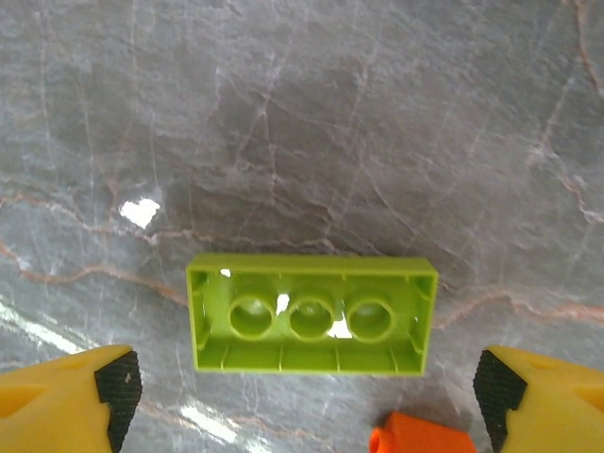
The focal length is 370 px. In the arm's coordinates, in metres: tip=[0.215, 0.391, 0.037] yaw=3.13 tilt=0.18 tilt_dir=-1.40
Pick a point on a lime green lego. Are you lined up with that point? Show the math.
Lime green lego: at (311, 319)
Spot straight below the gripper: (308, 342)
Error right in the picture ~ 0.001 m
Error up in the picture ~ 0.005 m
Picture right, in the arm's axes = (cos(yaw), sin(yaw)) = (cos(3.13), sin(3.13)) = (-1.000, 0.012)
Picture up, in the arm's axes = (-sin(yaw), cos(yaw)) = (-0.012, -1.000)
Move = error right * picture right + error up * picture up = 0.001 * (-1.000, 0.012) + 0.005 * (-0.012, -1.000) = (-0.001, -0.005) m
New position = tip + move = (0.215, 0.391) + (-0.001, -0.005) = (0.214, 0.386) m
Length of the move = sqrt((-0.001)**2 + (-0.005)**2) = 0.005 m
Lined up (within 0.02 m)? 0.005 < 0.02, so yes
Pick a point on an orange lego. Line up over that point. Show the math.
Orange lego: at (415, 439)
Spot straight below the gripper: (308, 342)
Error right in the picture ~ 0.033 m
Error up in the picture ~ -0.038 m
Picture right, in the arm's axes = (cos(yaw), sin(yaw)) = (cos(3.13), sin(3.13)) = (-1.000, 0.012)
Picture up, in the arm's axes = (-sin(yaw), cos(yaw)) = (-0.012, -1.000)
Move = error right * picture right + error up * picture up = 0.033 * (-1.000, 0.012) + (-0.038) * (-0.012, -1.000) = (-0.033, 0.038) m
New position = tip + move = (0.215, 0.391) + (-0.033, 0.038) = (0.182, 0.429) m
Length of the move = sqrt((-0.033)**2 + 0.038**2) = 0.050 m
Lined up already (within 0.02 m)? 0.050 >= 0.02, so no
